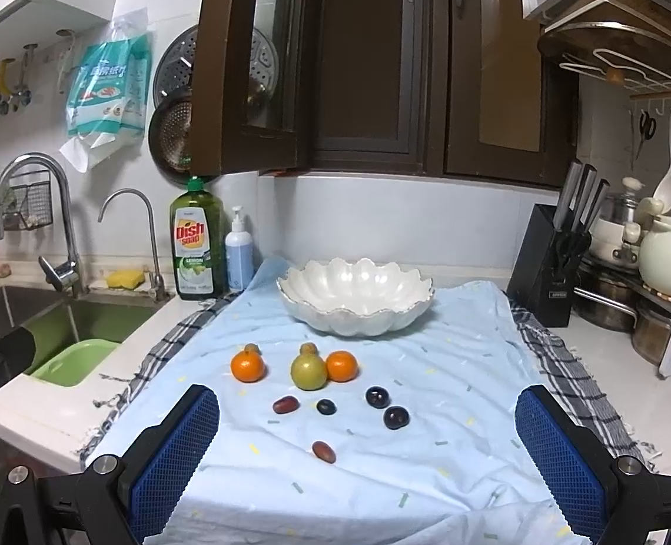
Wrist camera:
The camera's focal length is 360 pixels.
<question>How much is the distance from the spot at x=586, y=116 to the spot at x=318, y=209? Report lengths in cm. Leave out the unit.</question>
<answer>70.7</answer>
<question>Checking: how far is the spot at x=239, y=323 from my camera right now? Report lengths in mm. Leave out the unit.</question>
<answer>630</answer>
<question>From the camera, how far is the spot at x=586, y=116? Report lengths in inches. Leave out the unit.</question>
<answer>26.8</answer>
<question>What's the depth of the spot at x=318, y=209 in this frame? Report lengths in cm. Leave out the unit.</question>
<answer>78.1</answer>
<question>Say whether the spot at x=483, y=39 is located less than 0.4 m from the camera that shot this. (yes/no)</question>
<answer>No</answer>
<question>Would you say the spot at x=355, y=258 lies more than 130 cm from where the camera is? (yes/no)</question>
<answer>No</answer>
